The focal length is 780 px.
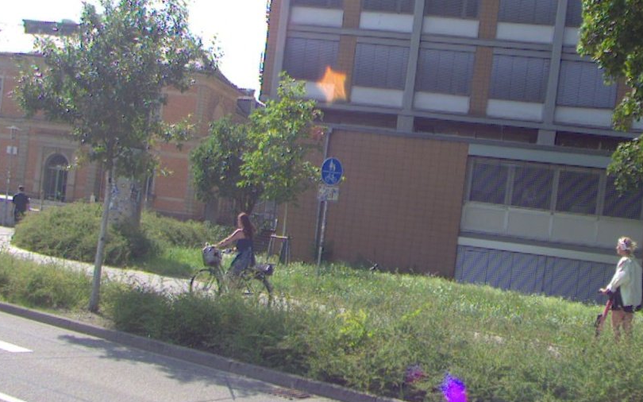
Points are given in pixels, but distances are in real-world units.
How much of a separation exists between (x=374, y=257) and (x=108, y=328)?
1643 centimetres

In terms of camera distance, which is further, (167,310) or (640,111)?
(640,111)

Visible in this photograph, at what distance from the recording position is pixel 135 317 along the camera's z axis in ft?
34.6

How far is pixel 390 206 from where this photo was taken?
26.4m

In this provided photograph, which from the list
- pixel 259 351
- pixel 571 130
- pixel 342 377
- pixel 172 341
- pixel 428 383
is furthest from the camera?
pixel 571 130

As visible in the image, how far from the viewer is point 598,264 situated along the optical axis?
24.5 meters

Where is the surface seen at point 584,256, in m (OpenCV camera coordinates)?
(8.40, 1.70, 24.54)

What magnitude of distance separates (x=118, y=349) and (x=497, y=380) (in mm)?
4690

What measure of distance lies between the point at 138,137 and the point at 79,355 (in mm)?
4565

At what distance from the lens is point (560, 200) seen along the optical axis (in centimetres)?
2769

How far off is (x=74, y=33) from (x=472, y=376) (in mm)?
7817

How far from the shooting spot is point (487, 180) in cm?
2574

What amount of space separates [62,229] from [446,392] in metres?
16.7

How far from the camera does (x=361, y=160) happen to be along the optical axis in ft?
87.8

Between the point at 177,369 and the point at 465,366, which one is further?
the point at 177,369

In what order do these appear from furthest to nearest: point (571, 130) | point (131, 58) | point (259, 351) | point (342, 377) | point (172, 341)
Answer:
1. point (571, 130)
2. point (131, 58)
3. point (172, 341)
4. point (259, 351)
5. point (342, 377)

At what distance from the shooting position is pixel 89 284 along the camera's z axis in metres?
13.0

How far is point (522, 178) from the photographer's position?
2798 cm

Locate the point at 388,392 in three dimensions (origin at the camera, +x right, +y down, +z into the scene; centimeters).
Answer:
(71, 193, 806)

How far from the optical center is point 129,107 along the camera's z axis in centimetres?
1107

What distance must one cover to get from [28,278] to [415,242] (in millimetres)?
15682

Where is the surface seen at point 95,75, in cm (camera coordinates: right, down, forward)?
(-313, -166, 1122)

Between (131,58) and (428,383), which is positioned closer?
(428,383)
